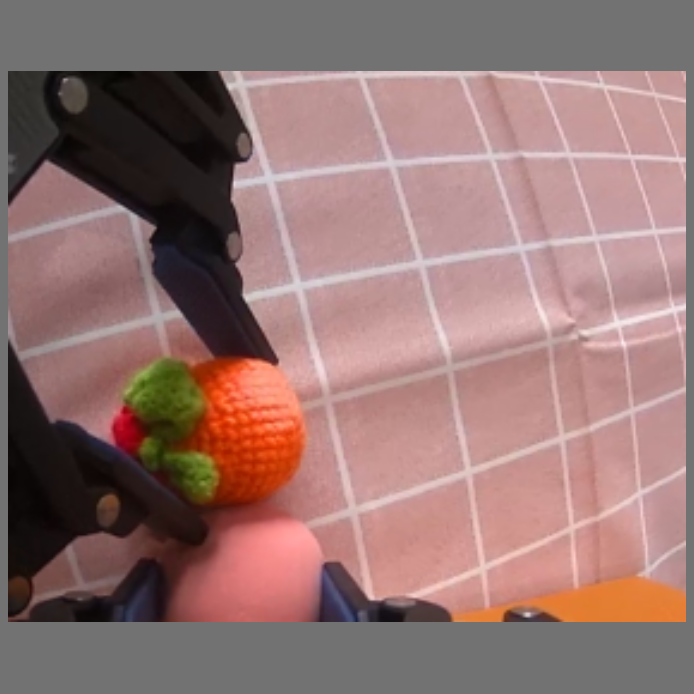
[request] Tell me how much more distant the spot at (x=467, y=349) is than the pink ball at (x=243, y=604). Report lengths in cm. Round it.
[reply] 8 centimetres.
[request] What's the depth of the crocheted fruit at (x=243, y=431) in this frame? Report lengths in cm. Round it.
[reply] 14 centimetres.
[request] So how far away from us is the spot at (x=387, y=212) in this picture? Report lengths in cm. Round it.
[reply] 21 centimetres.
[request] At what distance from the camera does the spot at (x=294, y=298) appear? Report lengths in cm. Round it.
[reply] 19 centimetres.
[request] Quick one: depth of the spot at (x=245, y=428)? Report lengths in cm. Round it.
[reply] 14 centimetres.
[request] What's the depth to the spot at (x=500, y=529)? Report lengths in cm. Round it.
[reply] 21 centimetres.
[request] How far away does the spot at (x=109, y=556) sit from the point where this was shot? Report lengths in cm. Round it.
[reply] 16 centimetres.
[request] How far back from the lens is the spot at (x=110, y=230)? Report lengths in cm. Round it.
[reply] 17 centimetres.
